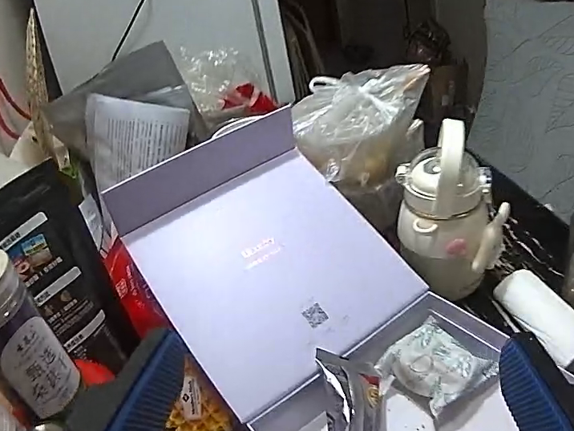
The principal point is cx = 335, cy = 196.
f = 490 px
(1) With the camera at the origin and axes x right, y up, z backward, what are the coordinates of the cream kettle-shaped bottle in centimeters?
Solution: (10.7, -2.6, -46.6)
